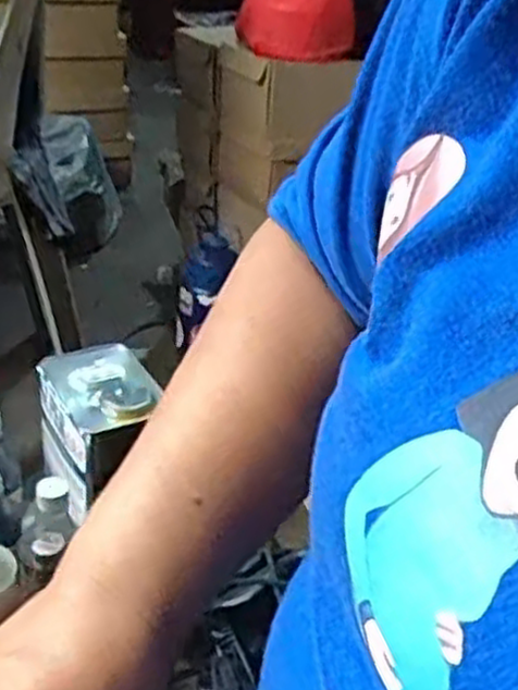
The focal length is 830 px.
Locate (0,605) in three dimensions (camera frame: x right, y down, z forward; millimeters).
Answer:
(-247, 249, 789)

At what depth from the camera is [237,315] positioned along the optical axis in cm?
34.2

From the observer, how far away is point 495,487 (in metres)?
0.166

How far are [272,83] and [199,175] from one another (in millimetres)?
301

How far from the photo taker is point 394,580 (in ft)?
0.578

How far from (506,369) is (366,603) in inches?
2.37

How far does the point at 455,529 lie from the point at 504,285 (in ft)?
0.189

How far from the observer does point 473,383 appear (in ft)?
0.595

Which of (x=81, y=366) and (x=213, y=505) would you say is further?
(x=81, y=366)

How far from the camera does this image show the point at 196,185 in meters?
1.332

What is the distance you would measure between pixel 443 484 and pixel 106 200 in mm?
1674

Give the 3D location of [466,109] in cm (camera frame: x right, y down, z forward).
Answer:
(5.3, -6.0, 21.3)

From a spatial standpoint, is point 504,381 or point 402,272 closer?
point 504,381

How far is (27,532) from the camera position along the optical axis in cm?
86.7

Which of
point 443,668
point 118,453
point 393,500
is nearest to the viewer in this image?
point 443,668

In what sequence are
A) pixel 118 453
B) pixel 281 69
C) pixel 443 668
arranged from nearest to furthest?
pixel 443 668 < pixel 118 453 < pixel 281 69

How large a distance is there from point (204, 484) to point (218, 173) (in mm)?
975

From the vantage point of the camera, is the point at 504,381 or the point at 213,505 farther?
the point at 213,505

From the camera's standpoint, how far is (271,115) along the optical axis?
109.8 cm

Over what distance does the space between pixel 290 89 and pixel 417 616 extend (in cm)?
99.0

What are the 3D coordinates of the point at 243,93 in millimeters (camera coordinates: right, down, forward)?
(-22, -345, 1137)

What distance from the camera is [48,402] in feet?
2.997

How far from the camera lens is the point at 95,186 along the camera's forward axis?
1.686 m
